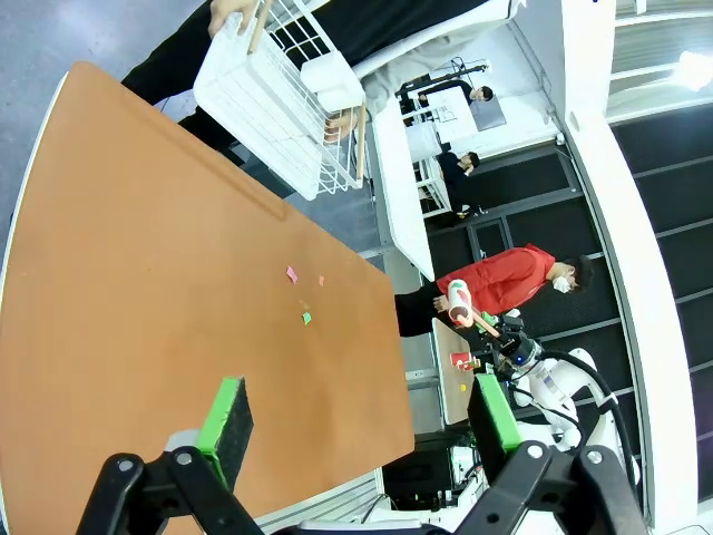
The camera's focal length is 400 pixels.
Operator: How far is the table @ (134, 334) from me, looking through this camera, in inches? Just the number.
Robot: 16.2
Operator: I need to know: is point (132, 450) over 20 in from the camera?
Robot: no
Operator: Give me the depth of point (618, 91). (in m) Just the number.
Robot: 2.867
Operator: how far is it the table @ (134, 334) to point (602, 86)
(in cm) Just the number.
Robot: 355.5
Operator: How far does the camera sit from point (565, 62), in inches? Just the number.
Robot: 97.3
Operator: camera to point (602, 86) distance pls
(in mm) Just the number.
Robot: 2630
